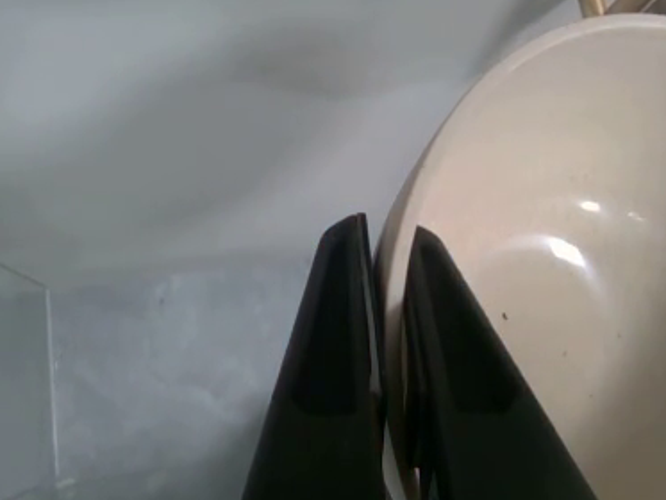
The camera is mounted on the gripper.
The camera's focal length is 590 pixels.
Question: Of the large cream bowl at (x=661, y=295) and point (x=84, y=461), is the latter farther from the camera? Reply YES or NO.
Answer: YES.

Question: Which is closer to where the photo was taken from, point (x=143, y=374) or point (x=538, y=125)?
Answer: point (x=538, y=125)

Question: Now find how far the large cream bowl at (x=661, y=295) is from point (x=661, y=93). Give it in cm. Number only.
Answer: 5.9

Question: How far away does point (x=40, y=299) sit from the point where this was shot (cm)? Number only.
Answer: 69.5

Question: What's the depth to point (x=661, y=93) (cm)? Number only.
Answer: 14.5

